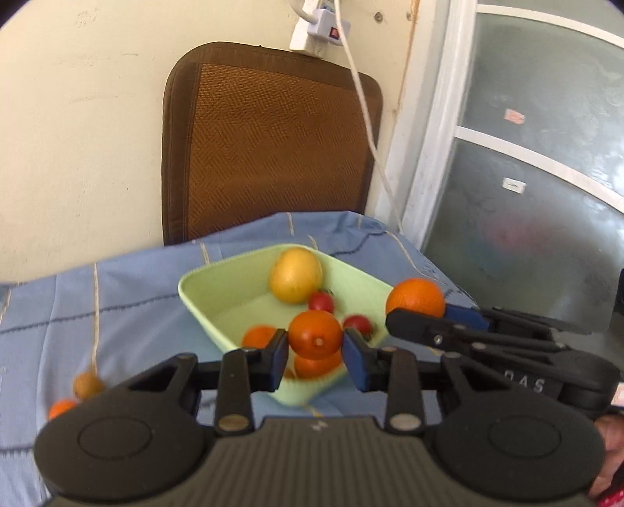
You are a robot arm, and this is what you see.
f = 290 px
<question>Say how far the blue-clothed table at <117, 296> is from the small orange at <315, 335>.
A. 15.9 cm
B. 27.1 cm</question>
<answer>B. 27.1 cm</answer>
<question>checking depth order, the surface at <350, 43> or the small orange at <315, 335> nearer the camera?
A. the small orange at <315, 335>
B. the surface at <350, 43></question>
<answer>A. the small orange at <315, 335></answer>
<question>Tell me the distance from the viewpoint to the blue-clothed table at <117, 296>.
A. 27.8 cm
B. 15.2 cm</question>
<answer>A. 27.8 cm</answer>
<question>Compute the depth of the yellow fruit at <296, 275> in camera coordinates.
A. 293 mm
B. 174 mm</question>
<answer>A. 293 mm</answer>
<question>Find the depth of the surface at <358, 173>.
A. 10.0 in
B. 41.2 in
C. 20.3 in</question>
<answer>C. 20.3 in</answer>
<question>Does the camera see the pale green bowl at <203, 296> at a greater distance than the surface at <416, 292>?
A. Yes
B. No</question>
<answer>A. Yes</answer>
